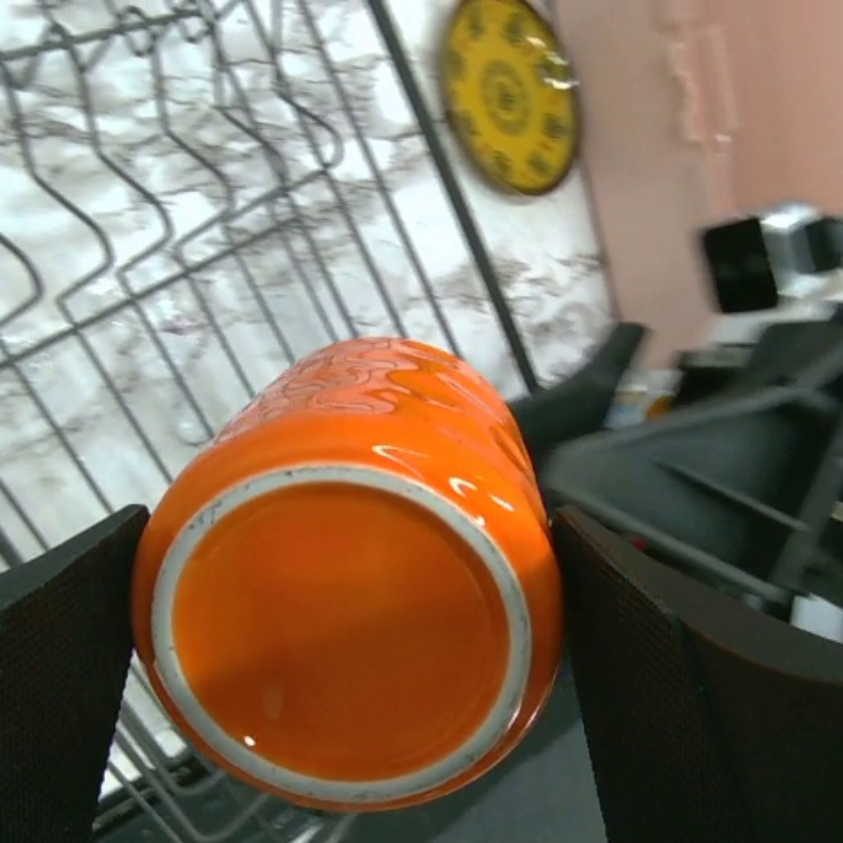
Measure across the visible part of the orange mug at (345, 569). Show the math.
Real size ≈ 7.7 cm
Endpoints: (214, 438), (517, 740)
Size in the image = √((517 - 214)² + (740 - 438)²) = 428 px
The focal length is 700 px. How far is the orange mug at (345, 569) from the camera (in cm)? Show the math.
Distance from the camera = focal length · real size / size in the image = 700 · 7.7 / 428 = 12.6 cm
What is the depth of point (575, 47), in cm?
54.6
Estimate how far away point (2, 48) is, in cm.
30.6
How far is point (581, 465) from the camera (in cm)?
20.0
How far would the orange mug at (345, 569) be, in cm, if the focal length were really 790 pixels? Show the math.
Distance from the camera = focal length · real size / size in the image = 790 · 7.7 / 428 = 14.2 cm
